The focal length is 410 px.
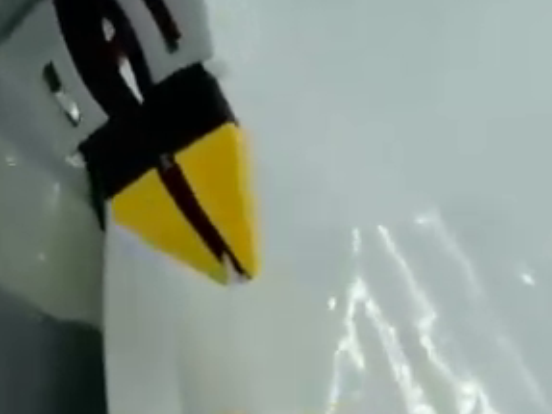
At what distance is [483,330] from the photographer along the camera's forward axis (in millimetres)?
195

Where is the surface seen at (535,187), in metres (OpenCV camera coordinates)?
(0.196, -0.016, 0.262)

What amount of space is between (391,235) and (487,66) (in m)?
0.28

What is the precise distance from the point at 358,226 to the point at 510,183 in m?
0.13

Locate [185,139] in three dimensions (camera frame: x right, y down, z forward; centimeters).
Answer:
(-2.9, -2.2, 12.8)

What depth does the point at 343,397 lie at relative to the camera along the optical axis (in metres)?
0.18

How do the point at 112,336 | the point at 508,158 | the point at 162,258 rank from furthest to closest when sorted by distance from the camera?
the point at 508,158 > the point at 162,258 > the point at 112,336

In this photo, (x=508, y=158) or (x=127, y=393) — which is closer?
(x=127, y=393)

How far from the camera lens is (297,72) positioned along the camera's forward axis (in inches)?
15.97

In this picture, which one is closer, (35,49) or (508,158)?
(35,49)

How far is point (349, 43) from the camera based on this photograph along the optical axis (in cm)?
44.6

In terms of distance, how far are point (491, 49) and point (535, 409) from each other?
42.0cm

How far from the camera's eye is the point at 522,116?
324 mm

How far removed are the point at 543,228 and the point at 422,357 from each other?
0.13m

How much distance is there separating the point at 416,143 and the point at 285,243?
0.14 m

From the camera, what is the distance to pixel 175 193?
13.3 centimetres

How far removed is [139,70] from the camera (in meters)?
0.13

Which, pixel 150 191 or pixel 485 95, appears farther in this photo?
pixel 485 95

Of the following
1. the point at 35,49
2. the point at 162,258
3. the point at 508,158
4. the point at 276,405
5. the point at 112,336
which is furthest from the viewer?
the point at 508,158

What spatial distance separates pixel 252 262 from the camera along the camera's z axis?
0.447ft

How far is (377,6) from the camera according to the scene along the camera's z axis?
0.54 meters

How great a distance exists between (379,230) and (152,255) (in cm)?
14.7

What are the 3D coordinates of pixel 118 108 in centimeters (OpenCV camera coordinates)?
(-5.5, -3.5, 13.2)
